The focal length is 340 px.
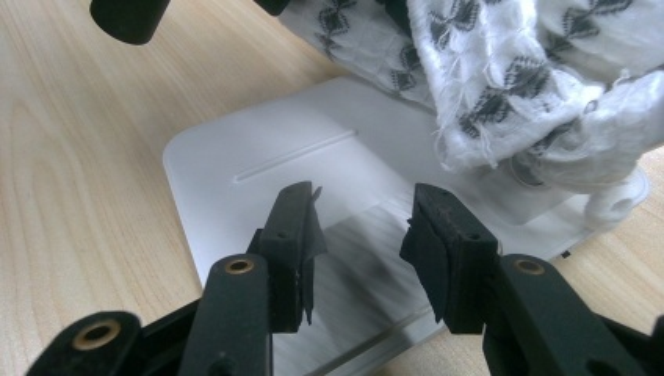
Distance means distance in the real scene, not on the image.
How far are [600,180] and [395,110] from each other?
90 mm

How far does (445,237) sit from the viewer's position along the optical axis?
7.8 centimetres

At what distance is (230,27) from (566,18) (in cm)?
18.4

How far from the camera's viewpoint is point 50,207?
14.1 cm

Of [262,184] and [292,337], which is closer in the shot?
[292,337]

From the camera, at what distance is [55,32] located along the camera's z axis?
21.0cm

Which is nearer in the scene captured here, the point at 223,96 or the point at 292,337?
the point at 292,337

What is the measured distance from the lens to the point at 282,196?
3.64 inches

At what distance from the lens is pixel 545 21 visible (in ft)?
0.32

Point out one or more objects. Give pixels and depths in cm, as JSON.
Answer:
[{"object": "cloth", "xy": [533, 86], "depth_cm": 9.7}]

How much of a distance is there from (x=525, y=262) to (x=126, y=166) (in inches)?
6.27

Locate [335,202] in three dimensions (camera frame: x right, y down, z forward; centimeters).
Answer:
(0.2, 0.5, 11.7)

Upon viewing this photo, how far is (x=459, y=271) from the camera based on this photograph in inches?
2.85

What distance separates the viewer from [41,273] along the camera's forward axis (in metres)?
0.13

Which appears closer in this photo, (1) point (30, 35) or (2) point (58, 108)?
(2) point (58, 108)

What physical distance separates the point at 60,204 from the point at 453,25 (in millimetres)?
167

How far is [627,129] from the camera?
0.09m

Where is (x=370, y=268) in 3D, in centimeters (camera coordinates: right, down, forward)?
(1.2, 2.3, 10.0)
